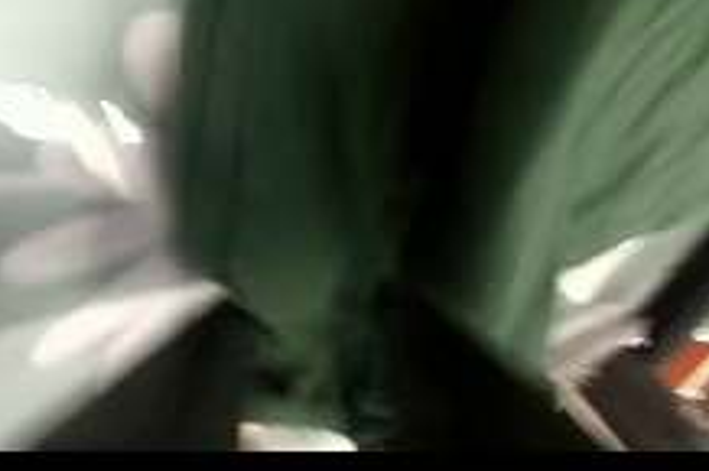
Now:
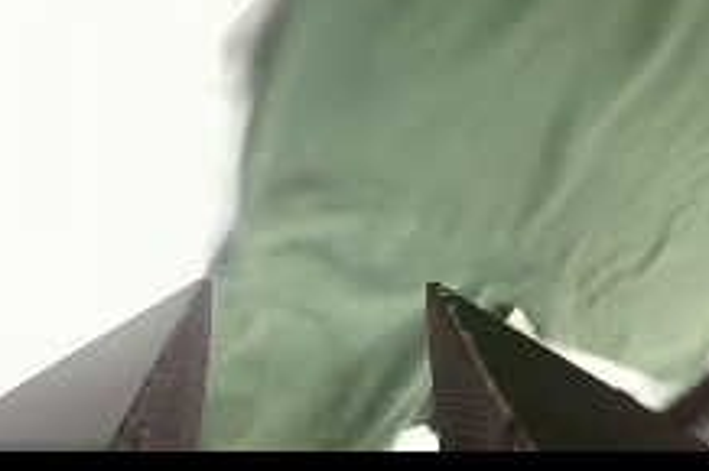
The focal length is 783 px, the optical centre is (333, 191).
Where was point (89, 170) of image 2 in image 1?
out of view
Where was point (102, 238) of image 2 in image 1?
out of view
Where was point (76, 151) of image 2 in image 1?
out of view
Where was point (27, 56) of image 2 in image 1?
out of view
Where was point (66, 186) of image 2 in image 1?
out of view
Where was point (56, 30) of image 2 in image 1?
out of view
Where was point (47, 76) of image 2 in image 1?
out of view
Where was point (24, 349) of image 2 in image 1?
out of view
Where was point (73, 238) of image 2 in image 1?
out of view
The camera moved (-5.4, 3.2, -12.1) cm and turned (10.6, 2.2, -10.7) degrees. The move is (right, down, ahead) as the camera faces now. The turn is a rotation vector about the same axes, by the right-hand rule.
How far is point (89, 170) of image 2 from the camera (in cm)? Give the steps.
Same point in image 1: out of view, so can't triangulate
Depth ≈ 20.0 cm
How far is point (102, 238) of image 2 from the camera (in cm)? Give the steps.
Same point in image 1: out of view, so can't triangulate
Depth ≈ 21.9 cm
